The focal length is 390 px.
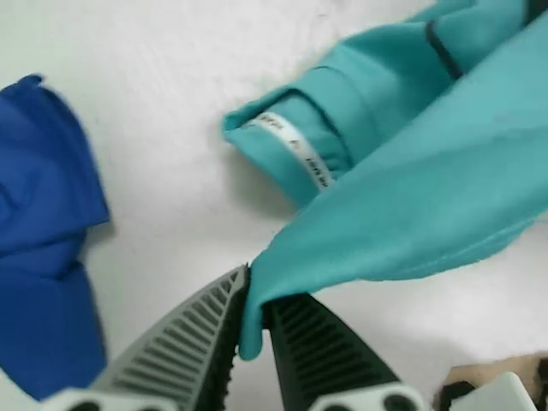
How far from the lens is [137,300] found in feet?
0.924

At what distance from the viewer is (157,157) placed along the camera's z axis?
0.851 ft

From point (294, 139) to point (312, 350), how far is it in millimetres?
131

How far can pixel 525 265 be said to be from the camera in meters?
0.205

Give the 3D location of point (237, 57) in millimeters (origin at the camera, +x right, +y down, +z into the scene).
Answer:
(-23, -89, 233)

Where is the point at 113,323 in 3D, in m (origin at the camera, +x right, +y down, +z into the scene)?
(-0.121, 0.088, 0.291)

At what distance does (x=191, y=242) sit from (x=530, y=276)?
0.200 m

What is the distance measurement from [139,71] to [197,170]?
0.075 metres

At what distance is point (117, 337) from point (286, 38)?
241 mm

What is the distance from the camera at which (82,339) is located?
260mm

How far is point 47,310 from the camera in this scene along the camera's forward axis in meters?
0.241

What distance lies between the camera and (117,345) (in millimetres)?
293

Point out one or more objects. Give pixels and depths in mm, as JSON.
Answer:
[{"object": "blue shirt", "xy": [43, 258], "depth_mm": 253}]

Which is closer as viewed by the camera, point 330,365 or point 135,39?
point 330,365

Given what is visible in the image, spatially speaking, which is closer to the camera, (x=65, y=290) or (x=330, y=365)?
(x=330, y=365)

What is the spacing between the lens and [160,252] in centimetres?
27.0

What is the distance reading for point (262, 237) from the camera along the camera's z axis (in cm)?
24.6

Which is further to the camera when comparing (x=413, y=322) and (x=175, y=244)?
(x=175, y=244)
